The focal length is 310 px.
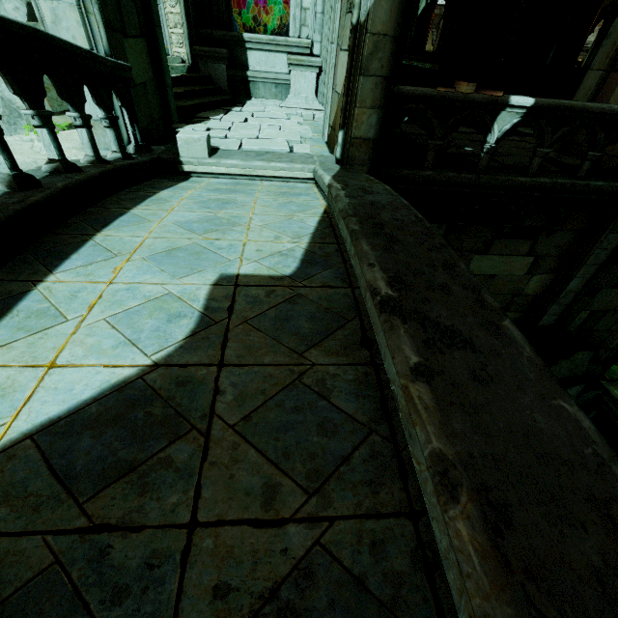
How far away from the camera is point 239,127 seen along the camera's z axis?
6.91 meters

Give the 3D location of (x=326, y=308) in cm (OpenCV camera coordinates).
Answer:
(13, 0, 224)

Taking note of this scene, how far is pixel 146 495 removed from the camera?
128 centimetres

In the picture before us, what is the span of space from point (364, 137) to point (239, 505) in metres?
5.46

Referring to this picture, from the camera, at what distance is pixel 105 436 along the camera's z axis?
144 cm

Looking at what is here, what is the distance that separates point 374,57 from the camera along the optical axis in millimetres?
4461

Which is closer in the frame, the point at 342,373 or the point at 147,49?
the point at 342,373

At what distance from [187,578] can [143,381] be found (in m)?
0.93

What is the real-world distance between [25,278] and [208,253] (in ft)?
4.25

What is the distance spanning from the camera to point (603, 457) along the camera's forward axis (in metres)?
1.22

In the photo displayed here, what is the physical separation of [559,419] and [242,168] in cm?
540

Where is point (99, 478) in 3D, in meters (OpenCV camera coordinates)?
(-0.89, 0.72, 1.32)

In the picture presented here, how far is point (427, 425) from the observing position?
4.16 feet

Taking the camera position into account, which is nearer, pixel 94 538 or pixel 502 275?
pixel 94 538

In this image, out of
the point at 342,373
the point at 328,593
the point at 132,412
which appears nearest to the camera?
the point at 328,593

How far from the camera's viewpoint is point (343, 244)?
3066 millimetres

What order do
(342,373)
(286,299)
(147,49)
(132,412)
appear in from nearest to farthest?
1. (132,412)
2. (342,373)
3. (286,299)
4. (147,49)

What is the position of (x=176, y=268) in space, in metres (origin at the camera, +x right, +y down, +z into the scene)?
(-1.07, -0.32, 2.50)

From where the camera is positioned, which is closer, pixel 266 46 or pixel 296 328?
pixel 296 328

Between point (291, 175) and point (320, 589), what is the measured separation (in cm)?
546

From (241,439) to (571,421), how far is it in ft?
4.79

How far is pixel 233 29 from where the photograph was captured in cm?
878

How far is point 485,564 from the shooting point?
3.09 ft
